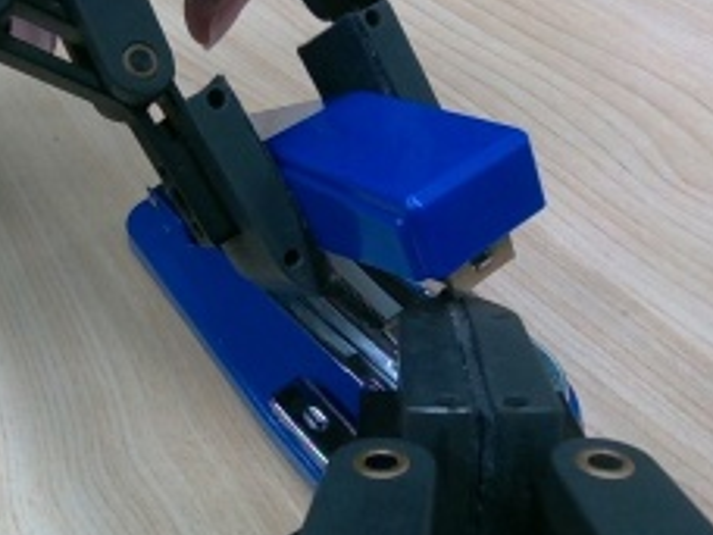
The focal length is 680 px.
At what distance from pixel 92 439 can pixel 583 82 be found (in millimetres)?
194

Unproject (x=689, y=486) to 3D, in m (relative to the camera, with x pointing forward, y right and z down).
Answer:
(0.138, 0.071, 0.047)

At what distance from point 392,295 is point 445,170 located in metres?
0.050

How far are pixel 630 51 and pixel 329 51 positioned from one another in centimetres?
16.6

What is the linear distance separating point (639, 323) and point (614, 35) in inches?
5.50

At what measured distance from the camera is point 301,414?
0.144 meters

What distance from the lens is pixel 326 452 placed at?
0.133 metres

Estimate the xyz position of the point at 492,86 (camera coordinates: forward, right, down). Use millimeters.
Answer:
(244, 49, -64)

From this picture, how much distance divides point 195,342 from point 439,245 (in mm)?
106

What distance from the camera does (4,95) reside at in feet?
0.887

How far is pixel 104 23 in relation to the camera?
9.9 cm

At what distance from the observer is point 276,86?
0.842 ft

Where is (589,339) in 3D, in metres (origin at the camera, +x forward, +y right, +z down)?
(0.166, 0.058, 0.018)

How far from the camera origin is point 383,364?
0.469ft

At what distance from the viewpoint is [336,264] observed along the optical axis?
13.9 cm

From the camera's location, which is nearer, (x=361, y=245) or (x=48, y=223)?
(x=361, y=245)

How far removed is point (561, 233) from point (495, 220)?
0.351 feet

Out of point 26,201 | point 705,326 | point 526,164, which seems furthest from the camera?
point 26,201

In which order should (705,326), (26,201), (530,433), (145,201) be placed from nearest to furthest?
1. (530,433)
2. (705,326)
3. (145,201)
4. (26,201)

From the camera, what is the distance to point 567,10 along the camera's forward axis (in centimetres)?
27.4

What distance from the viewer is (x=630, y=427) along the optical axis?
149mm

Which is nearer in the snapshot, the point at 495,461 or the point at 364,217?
the point at 495,461

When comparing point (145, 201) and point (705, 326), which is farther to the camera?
point (145, 201)
